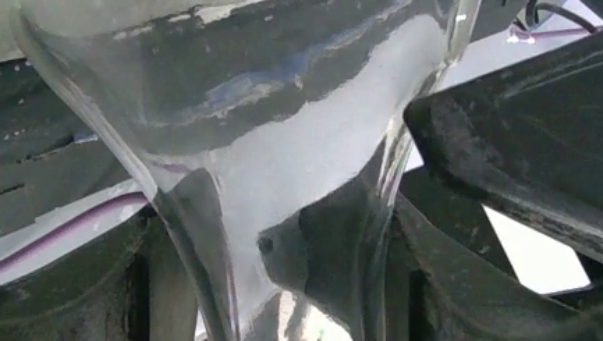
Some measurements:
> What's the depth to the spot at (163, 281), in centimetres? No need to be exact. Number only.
11
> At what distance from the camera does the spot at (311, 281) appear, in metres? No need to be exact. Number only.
0.11
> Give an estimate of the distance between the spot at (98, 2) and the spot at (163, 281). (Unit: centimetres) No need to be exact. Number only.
18
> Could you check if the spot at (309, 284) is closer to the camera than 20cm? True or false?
True.
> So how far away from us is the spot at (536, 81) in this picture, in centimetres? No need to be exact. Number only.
9
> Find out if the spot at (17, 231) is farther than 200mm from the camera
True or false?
True.
